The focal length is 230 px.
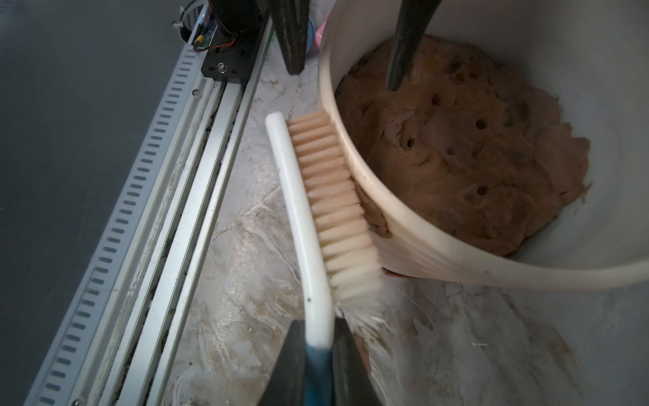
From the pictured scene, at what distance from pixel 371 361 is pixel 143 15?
22.80 inches

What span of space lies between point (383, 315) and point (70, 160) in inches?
17.35

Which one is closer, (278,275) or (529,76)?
(529,76)

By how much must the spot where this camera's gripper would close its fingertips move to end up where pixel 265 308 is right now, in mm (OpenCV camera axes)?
(-59, 57, 150)

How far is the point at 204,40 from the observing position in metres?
0.350

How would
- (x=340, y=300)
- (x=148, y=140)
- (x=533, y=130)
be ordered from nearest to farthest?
1. (x=340, y=300)
2. (x=533, y=130)
3. (x=148, y=140)

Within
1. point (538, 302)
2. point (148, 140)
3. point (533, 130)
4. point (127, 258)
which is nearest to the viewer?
point (533, 130)

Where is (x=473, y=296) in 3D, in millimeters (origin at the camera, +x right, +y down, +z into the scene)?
(164, 94, 241)

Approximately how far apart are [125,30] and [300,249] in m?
0.506

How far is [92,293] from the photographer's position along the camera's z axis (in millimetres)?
257

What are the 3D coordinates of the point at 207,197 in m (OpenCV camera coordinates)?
(-0.143, -0.004, 0.288)

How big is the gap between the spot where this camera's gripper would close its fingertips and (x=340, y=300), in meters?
0.025

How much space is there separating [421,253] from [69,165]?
43.7 cm

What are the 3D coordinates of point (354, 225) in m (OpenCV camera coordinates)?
(0.014, 0.009, 0.089)

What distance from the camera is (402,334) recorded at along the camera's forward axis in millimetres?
234

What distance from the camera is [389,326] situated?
0.236 metres

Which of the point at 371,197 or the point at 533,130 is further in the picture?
the point at 533,130

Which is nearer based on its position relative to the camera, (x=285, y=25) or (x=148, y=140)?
(x=285, y=25)

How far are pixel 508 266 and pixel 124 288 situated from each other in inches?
13.56

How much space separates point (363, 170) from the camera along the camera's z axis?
3.80 inches

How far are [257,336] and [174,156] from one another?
234 millimetres

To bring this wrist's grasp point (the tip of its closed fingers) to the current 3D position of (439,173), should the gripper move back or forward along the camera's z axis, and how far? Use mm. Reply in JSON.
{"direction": "forward", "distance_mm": 63}

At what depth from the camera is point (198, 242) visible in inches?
10.58

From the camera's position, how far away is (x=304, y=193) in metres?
0.089

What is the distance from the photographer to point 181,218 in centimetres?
28.6

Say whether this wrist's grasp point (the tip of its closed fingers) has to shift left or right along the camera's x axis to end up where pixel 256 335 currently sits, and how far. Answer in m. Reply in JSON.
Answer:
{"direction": "left", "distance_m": 0.067}

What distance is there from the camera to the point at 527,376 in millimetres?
220
